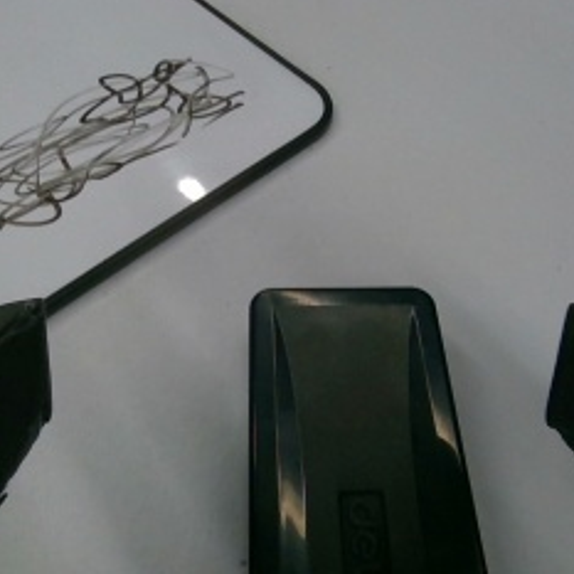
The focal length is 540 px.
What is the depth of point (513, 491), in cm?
14.3
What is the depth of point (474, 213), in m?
0.188
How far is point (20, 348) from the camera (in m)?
0.077
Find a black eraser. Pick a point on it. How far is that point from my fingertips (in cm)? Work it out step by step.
Where the fingertips would meet: pixel (285, 309), depth ≈ 11.2 cm
Black eraser: pixel (355, 437), depth ≈ 12.4 cm
Ahead = object depth - fingertip depth = 12.4 - 11.2 = 1.2 cm
Right of the fingertips ≈ 1.7 cm
Down from the fingertips ≈ 3.0 cm
Distance = sqrt(ahead^2 + right^2 + down^2) = sqrt(1.2^2 + 1.7^2 + 3.0^2) = 3.7 cm
